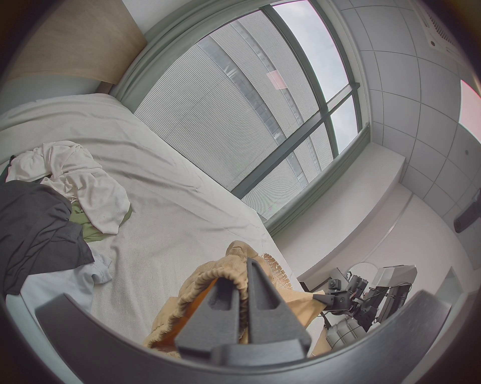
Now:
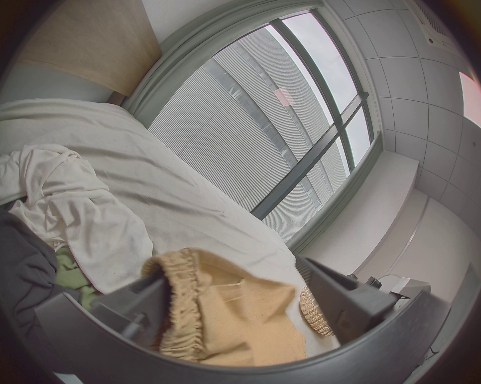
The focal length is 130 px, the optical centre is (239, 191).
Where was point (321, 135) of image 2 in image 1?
[304, 121]
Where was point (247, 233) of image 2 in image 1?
[218, 207]
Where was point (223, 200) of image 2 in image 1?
[200, 178]
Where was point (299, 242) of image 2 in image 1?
[277, 223]
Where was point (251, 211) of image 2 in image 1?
[232, 189]
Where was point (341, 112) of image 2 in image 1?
[327, 100]
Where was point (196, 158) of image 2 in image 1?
[179, 140]
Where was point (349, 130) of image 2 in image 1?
[334, 118]
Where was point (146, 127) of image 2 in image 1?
[133, 112]
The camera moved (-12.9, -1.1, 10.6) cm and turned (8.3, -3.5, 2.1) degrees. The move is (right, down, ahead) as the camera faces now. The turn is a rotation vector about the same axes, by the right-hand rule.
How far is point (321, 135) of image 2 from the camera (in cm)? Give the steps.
In image 1: (304, 121)
Lens distortion: too large to triangulate
Depth by eye ≈ 136.9 cm
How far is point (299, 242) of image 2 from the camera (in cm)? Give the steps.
In image 1: (277, 223)
Lens distortion: too large to triangulate
Depth by eye ≈ 166.2 cm
